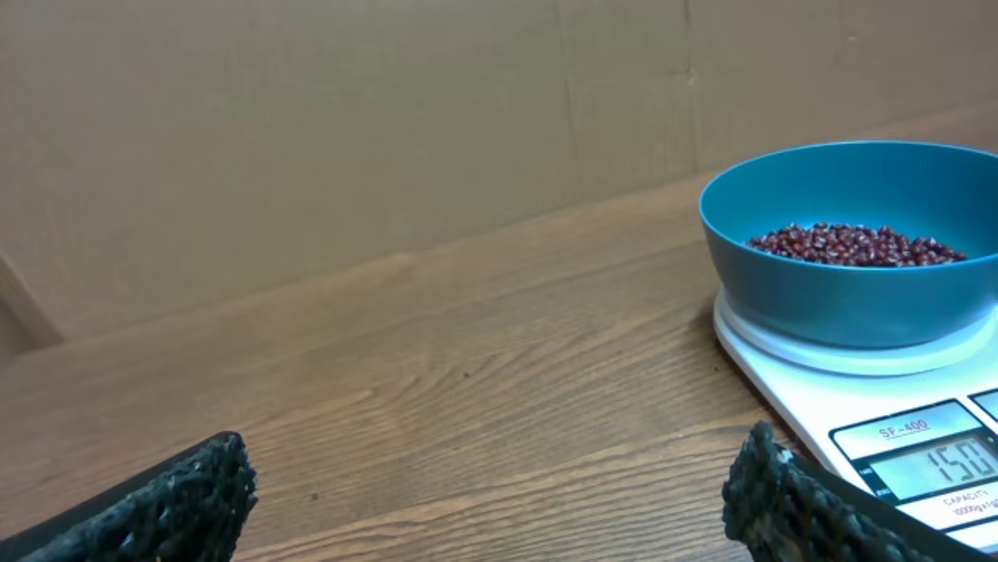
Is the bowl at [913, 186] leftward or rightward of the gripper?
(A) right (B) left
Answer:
A
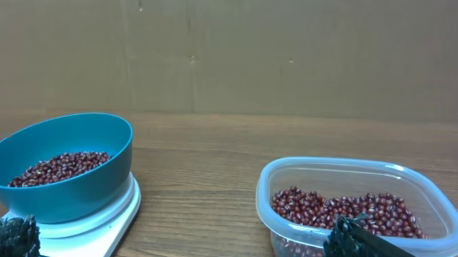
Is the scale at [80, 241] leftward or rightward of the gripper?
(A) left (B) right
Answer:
A
